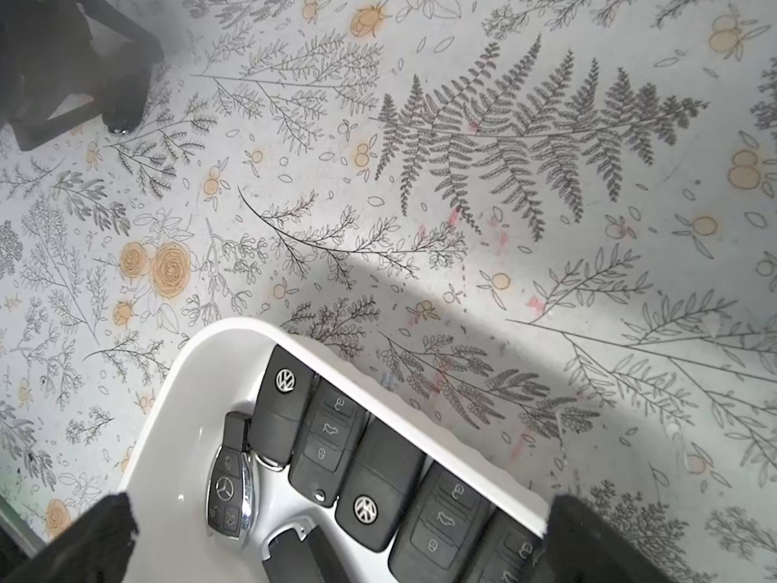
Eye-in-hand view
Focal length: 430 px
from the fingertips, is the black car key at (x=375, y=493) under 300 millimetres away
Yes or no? Yes
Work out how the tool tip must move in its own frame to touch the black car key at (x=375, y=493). 18 millimetres to the right / 106 millimetres down / 89 millimetres forward
